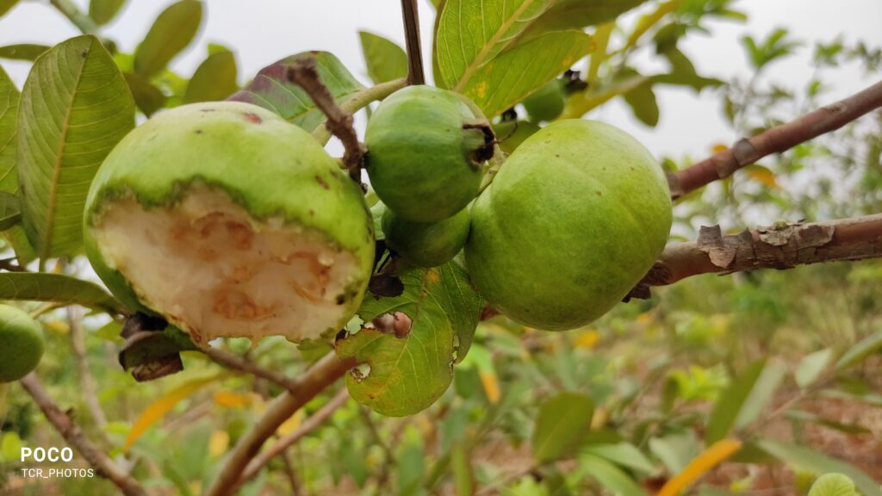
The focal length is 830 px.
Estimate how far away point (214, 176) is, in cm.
16.7
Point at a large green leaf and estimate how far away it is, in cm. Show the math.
Position in the image: (67, 138)
Edges: (42, 257), (88, 35)
Apparent size = sqrt((88 - 42)^2 + (257 - 35)^2) = 227 px
True size: about 6.3 cm
Depth = focal length * true size / apparent size = 830 * 6.3 / 227 = 23.0 cm
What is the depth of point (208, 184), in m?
0.168
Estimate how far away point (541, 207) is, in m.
0.204
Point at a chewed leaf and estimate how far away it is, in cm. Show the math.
Position in the image: (412, 340)
Edges: (364, 403), (463, 269)
Apparent size = sqrt((463 - 364)^2 + (403 - 269)^2) = 167 px
True size: about 4.5 cm
Depth = focal length * true size / apparent size = 830 * 4.5 / 167 = 22.4 cm
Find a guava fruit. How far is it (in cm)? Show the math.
Position in the image: (229, 226)
Edges: (92, 183), (369, 269)
Apparent size = sqrt((369 - 92)^2 + (269 - 183)^2) = 290 px
True size: about 6.2 cm
Depth = focal length * true size / apparent size = 830 * 6.2 / 290 = 17.7 cm
